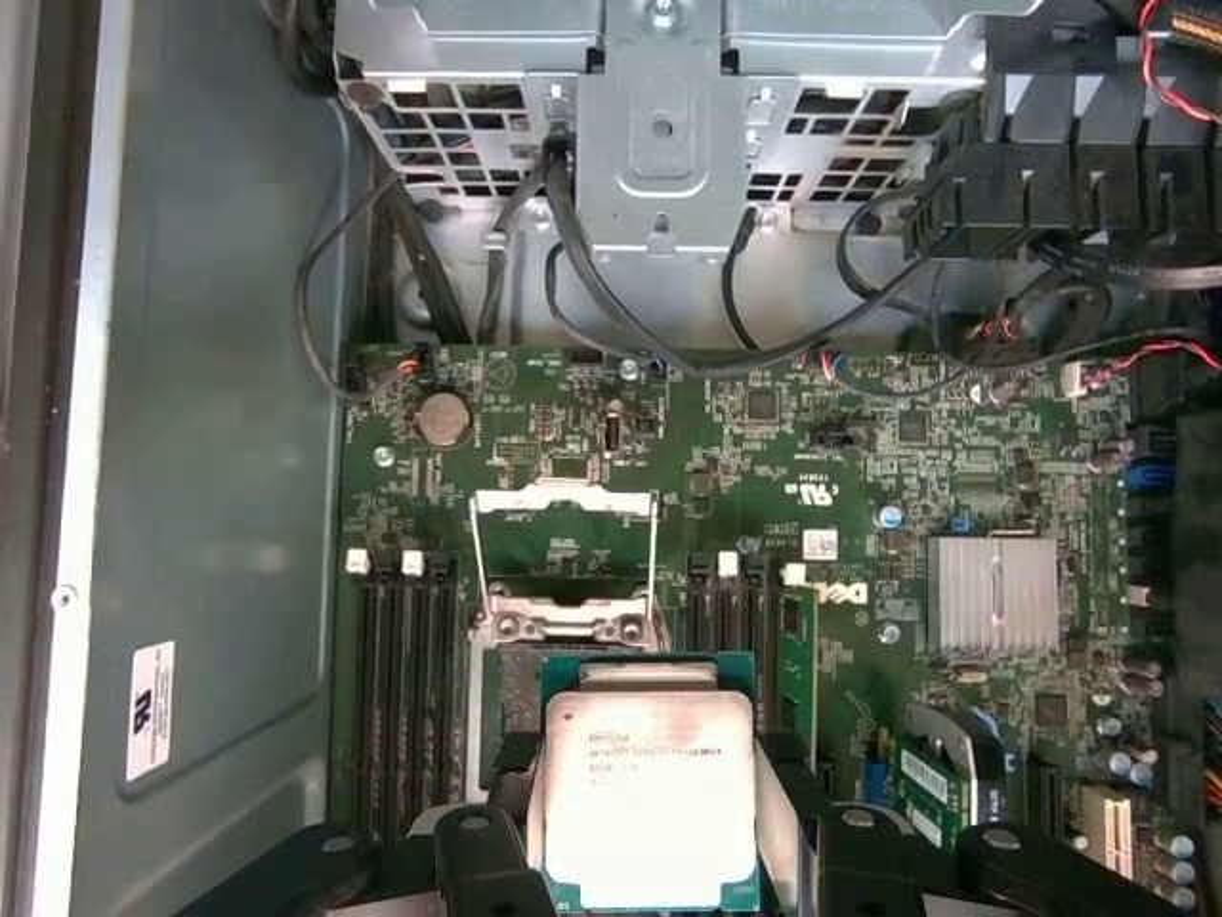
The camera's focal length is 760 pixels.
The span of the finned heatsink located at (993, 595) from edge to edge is 4.6 centimeters.
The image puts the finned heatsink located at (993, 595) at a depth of 27.7 centimeters.
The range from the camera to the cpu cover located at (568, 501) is 28.8 centimeters.
